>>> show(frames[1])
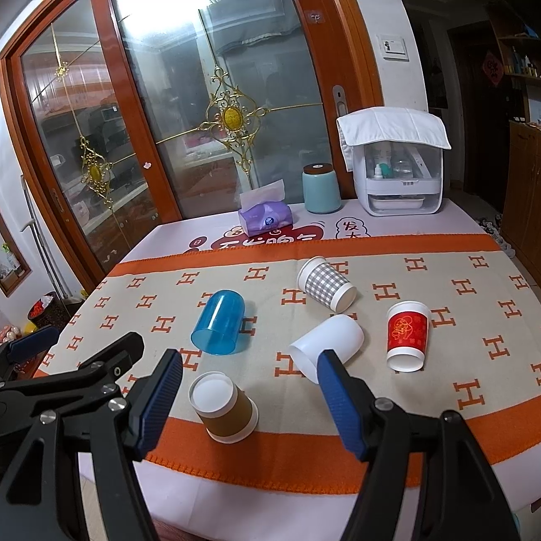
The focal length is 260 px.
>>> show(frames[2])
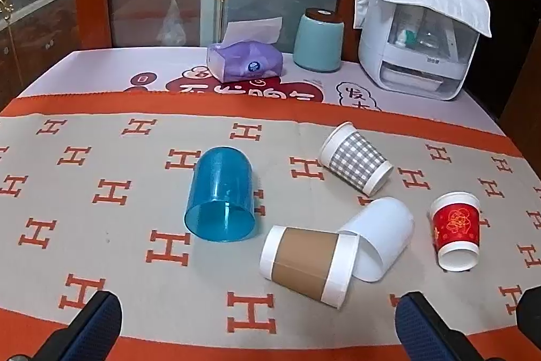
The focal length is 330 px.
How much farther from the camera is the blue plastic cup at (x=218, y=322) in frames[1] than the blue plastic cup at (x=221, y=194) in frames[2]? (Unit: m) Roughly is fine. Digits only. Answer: 0.05
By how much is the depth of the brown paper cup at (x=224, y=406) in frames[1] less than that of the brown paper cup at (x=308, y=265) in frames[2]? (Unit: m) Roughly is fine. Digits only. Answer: 0.04
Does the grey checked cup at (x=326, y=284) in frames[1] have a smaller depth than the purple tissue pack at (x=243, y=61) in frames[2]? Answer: Yes.
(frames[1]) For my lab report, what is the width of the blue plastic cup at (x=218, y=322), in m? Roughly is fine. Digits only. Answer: 0.07
